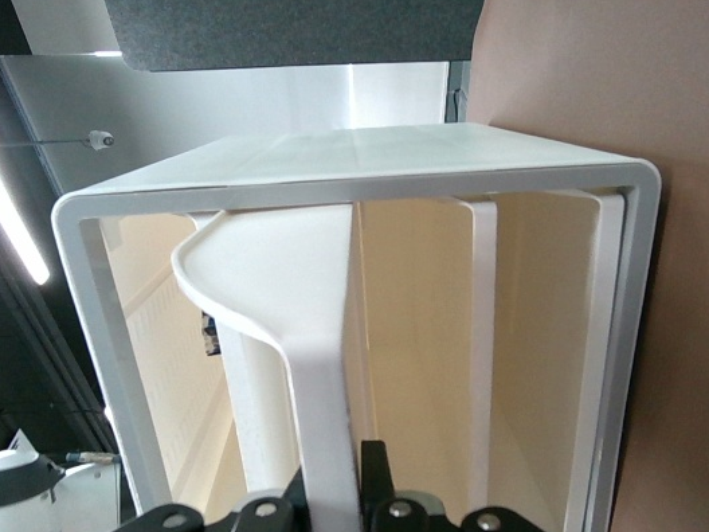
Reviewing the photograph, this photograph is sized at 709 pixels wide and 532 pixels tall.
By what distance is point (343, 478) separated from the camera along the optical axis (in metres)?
0.122

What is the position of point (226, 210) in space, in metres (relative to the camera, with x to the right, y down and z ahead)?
(-0.060, -0.026, 0.250)

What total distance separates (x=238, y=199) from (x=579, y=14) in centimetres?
26.4

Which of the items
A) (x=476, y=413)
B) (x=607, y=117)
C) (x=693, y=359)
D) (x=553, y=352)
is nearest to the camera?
(x=693, y=359)

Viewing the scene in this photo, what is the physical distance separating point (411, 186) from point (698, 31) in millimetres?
144

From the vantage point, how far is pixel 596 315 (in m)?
0.279

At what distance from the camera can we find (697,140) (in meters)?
0.229

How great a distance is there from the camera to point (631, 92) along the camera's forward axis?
28.3 centimetres

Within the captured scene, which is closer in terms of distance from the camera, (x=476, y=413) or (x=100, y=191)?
(x=100, y=191)

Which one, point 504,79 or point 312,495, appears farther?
point 504,79

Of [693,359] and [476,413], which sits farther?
[476,413]

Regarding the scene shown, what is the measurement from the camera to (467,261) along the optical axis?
0.893 ft

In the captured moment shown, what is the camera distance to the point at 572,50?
35.5 cm

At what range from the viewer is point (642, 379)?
0.914 feet

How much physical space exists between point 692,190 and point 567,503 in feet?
0.691

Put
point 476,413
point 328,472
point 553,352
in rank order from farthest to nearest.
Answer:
point 553,352 → point 476,413 → point 328,472

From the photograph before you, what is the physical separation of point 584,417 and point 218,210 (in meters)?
0.237

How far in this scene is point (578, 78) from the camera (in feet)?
1.146

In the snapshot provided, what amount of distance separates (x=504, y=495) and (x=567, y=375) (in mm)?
134

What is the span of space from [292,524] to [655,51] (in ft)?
0.907

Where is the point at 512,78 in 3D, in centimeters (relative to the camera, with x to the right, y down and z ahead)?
(14.9, -17.6, 49.1)

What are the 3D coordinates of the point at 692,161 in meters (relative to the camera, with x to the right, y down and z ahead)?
(0.155, -0.048, 0.233)

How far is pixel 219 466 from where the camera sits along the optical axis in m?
0.435
